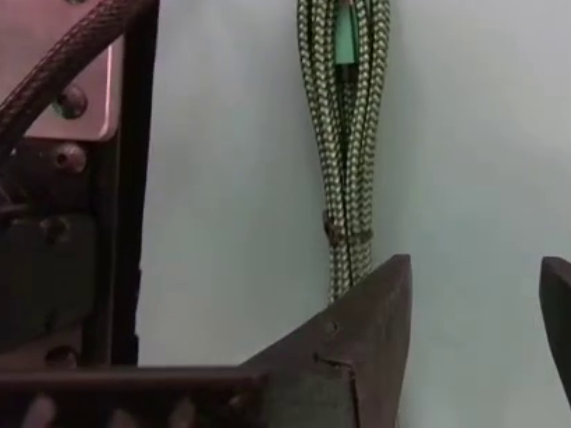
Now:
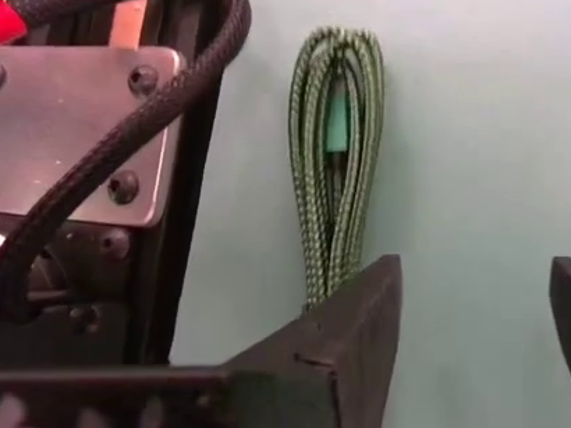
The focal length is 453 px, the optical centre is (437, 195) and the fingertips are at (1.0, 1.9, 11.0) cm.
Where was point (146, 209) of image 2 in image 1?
[100, 124]
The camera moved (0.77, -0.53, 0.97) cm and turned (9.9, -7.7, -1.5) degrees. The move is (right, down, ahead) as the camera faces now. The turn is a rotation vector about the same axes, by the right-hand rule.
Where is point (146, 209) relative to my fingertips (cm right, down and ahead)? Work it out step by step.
Same point in image 1: (100, 124)
Lens distortion: small
Without the rotation = (100, 124) rotated by (-9.9, 7.7, 1.5) degrees = (191, 198)
Disparity in x = 191 - 146 = 45 px
Pixels from centre = 191 - 437 = -246 px
Depth = (focal length * move right - pixels from centre * move ahead) / disparity = (453 * 0.77 - (-246) * 0.97) / 45 = (348.81 - (-238.62)) / 45 = 587.43 / 45 = 13.1 cm
Right of the camera = (x - centre x) * depth / focal length = (146 - 437) * 13.1 / 453 = -8.4 cm
Down from the camera = (y - centre y) * depth / focal length = (209 - 195) * 13.1 / 453 = 0.4 cm
From the fingertips = (right, down, depth) - fingertips = (-8.4, 0.4, 13.1) - (1.0, 1.9, 11.0) = (-9.4, -1.5, 2.1) cm
Is that point where the fingertips would close? no
